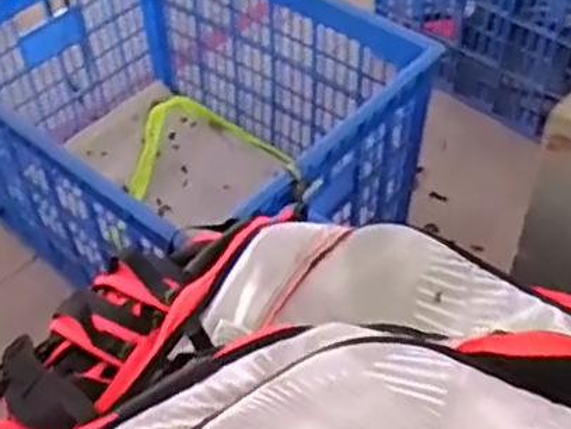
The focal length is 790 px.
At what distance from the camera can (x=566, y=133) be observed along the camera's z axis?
911mm

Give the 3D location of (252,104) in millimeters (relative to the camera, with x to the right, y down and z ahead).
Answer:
(-77, -255, 1827)

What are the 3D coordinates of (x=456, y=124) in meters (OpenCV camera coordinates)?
(0.382, -0.202, 1.791)

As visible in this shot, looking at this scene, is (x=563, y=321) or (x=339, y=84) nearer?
(x=563, y=321)

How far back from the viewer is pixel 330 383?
58.5 centimetres

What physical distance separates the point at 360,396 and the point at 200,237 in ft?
1.639

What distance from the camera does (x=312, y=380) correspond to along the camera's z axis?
589mm

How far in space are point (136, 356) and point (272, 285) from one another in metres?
0.168

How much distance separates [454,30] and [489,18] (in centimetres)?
14.6

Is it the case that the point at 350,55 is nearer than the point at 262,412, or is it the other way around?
the point at 262,412

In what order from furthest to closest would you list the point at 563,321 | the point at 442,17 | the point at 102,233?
the point at 442,17
the point at 102,233
the point at 563,321

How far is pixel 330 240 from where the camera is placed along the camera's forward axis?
3.023ft

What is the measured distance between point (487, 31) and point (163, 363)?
127.8 centimetres

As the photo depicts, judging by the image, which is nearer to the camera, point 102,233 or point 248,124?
point 102,233

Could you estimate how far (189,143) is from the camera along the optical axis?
1.857 meters

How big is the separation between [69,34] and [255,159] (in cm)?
50.0

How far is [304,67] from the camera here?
1633 mm

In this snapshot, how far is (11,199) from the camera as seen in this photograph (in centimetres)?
159.9

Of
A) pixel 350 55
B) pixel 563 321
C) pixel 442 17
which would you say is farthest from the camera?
pixel 442 17

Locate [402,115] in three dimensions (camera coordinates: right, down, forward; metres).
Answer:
(0.206, -0.175, 1.409)

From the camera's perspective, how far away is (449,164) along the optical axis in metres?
1.792

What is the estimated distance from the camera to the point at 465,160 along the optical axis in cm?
179.0

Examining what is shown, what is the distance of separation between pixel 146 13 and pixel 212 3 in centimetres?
18.7
